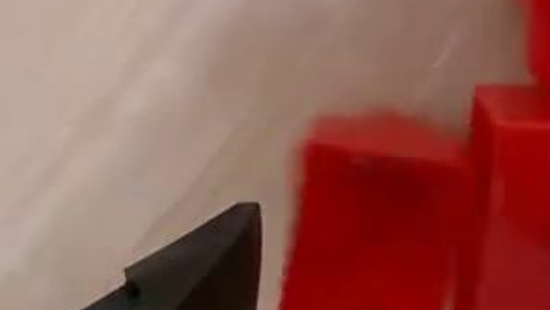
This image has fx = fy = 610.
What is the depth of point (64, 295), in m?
0.17
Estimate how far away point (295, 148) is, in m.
0.15
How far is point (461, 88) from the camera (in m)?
0.14
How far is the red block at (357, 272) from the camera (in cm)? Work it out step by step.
True size ≈ 3.3 cm
Endpoints: (290, 262), (448, 286)
Apparent size = √((448 − 290)² + (286 − 262)²) = 160 px
Depth = focal length × true size / apparent size = 610 × 3.3 / 160 = 12.6 cm
